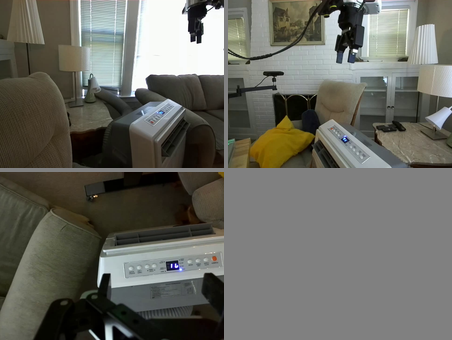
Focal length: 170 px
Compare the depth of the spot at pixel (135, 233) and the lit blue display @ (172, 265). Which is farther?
The spot at pixel (135, 233).

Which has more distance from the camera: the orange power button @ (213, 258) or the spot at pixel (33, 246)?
The spot at pixel (33, 246).

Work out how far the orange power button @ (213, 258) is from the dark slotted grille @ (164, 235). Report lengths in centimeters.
17.3 cm.

